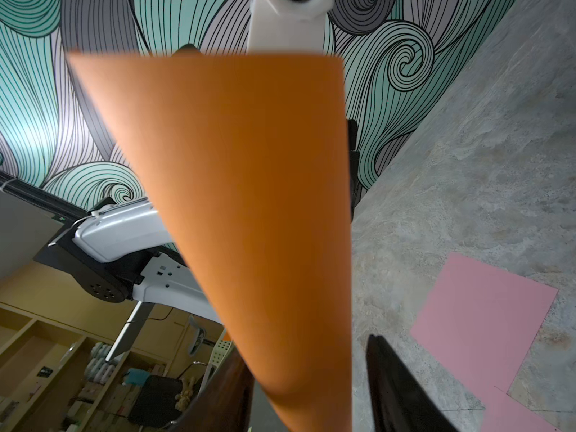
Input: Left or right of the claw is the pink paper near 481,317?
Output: My answer: right.
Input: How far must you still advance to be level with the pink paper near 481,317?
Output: Roughly 0.125 m.
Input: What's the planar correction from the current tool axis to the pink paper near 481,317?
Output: The gripper should go 0.186 m to the right and 0.121 m down.
